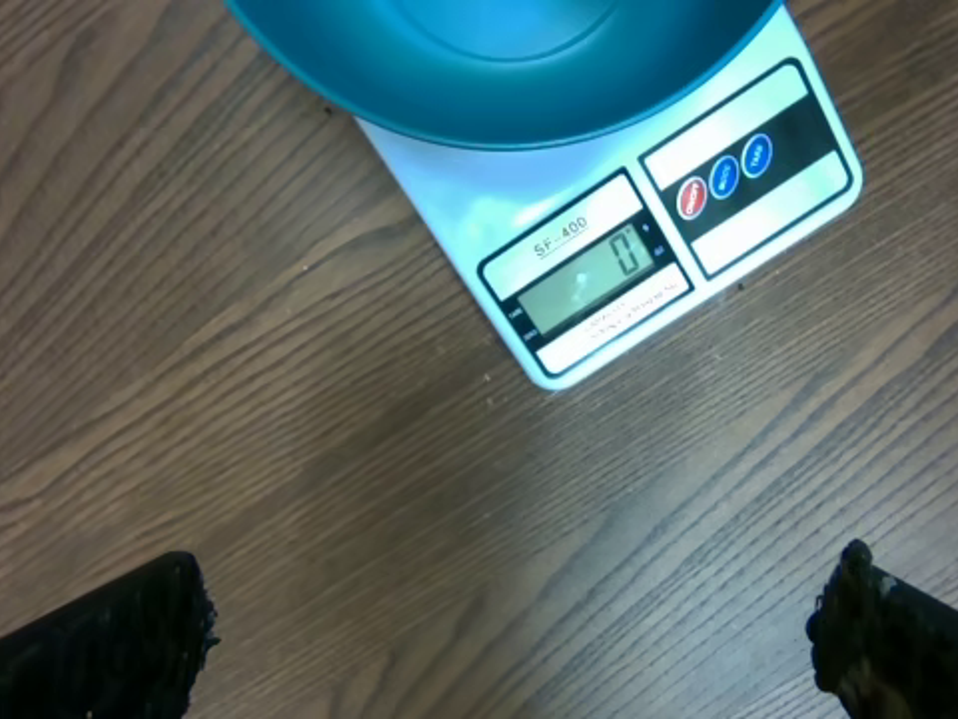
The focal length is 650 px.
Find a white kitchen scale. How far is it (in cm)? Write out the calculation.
Pixel: (599, 230)
Endpoints: (453, 262), (804, 45)
Apparent span = √((804 - 453)² + (262 - 45)²) = 413 px
Real span ≈ 15.2 cm
Depth = focal length · real span / apparent span = 650 · 15.2 / 413 = 23.9 cm
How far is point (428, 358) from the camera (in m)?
0.276
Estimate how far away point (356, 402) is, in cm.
27.9
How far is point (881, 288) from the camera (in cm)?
27.4
